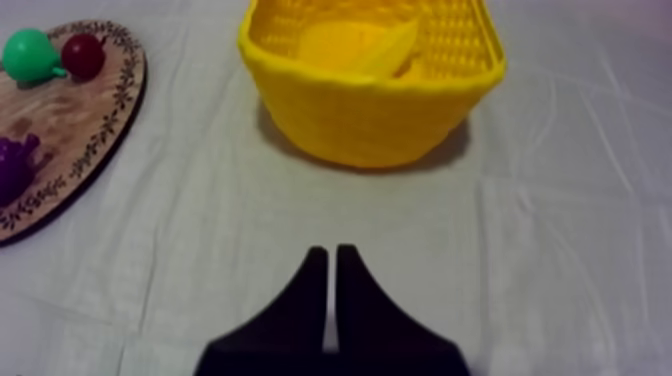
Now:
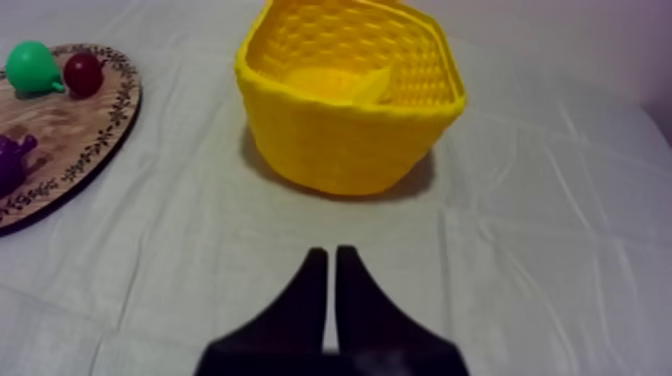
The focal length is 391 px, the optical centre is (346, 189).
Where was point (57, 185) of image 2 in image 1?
[65, 183]
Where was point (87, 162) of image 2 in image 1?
[94, 154]
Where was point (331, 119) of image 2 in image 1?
[351, 96]
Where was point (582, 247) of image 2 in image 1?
[624, 216]
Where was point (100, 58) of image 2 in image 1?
[100, 35]
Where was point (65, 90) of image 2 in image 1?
[66, 75]
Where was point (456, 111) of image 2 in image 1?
[495, 80]
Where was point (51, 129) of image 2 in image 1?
[55, 119]
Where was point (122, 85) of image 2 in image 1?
[125, 62]
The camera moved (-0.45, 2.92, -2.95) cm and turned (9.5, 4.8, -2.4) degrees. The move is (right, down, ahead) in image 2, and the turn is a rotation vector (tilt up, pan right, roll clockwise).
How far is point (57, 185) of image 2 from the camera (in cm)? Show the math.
Match in image 1: (65, 183)
Lens distortion: too large to triangulate
Estimated depth: about 27.2 cm
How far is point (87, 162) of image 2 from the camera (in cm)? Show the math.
Match in image 1: (94, 154)
Lens distortion: too large to triangulate
Estimated depth: about 29.4 cm
